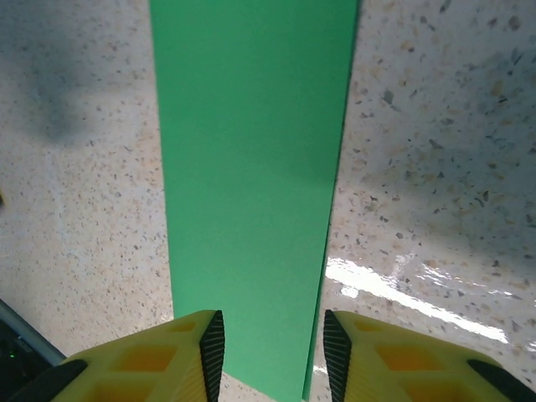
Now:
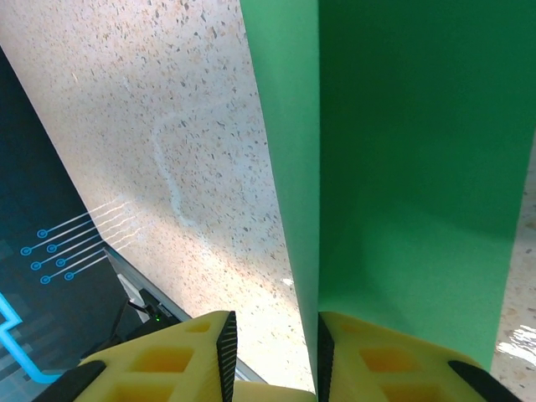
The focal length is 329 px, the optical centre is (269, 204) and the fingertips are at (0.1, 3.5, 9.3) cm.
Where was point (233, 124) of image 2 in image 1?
[139, 151]
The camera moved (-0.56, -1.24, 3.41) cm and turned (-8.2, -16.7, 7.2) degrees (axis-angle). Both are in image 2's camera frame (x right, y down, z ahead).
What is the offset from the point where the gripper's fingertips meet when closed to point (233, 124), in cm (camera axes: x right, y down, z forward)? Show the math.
In image 1: (139, 151)
Lens distortion: small
Without the rotation = (139, 151) rotated by (8.2, 16.7, -7.2) degrees = (231, 117)
Disparity in y = 117 - 124 = -7 px, too small to triangulate
Depth by eye ≈ 16.2 cm
Right of the camera = (x - centre x) · depth / focal length = (233 - 269) · 16.2 / 329 = -1.8 cm
Down from the camera = (y - centre y) · depth / focal length = (124 - 204) · 16.2 / 329 = -3.9 cm
Offset = (right, down, depth) - fingertips = (-1.8, -3.9, 16.2) - (0.1, 3.5, 9.3) = (-1.9, -7.4, 6.9) cm
Would closing now pinch that exact spot? no
